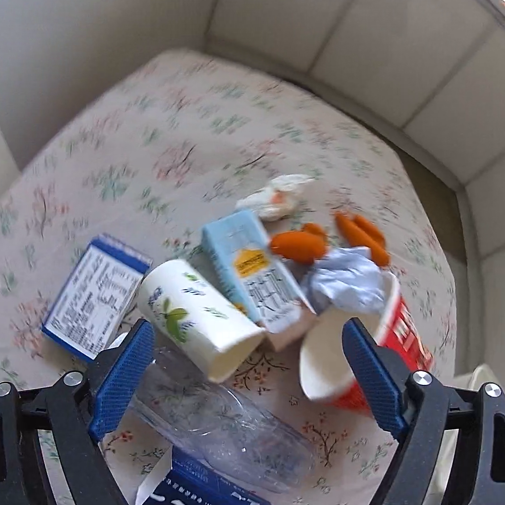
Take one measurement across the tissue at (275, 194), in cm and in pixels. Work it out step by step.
Real size ≈ 4.0 cm
Endpoints: (267, 182), (289, 215)
Size in pixels = √((289 − 267)² + (215 − 182)²) = 40 px
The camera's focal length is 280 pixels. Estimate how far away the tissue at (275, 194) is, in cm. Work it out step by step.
Depth = focal length × real size ÷ size in pixels = 280 × 4.0 ÷ 40 = 28.0 cm
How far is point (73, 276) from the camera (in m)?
0.190
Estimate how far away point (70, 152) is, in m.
0.248
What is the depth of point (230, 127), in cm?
31.6
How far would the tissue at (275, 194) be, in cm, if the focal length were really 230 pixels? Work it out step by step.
Depth = focal length × real size ÷ size in pixels = 230 × 4.0 ÷ 40 = 23.0 cm
